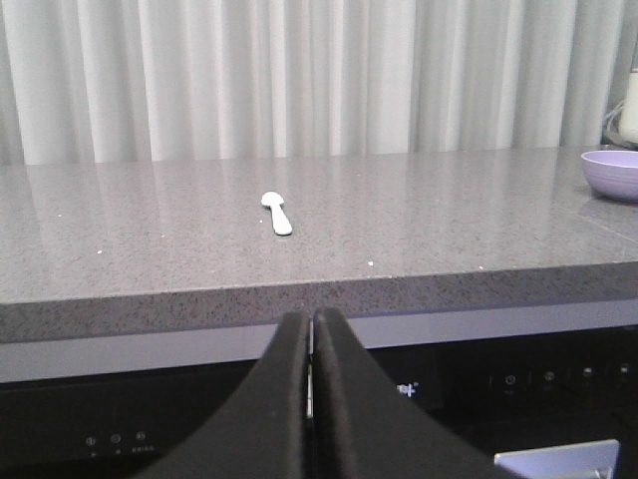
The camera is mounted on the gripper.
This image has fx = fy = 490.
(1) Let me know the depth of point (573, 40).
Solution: approx. 1.104 meters
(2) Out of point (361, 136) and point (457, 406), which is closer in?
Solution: point (457, 406)
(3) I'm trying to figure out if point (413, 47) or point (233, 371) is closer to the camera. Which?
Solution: point (233, 371)
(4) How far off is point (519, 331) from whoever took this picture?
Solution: approx. 0.530 meters
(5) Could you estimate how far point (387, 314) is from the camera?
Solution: approx. 0.505 meters
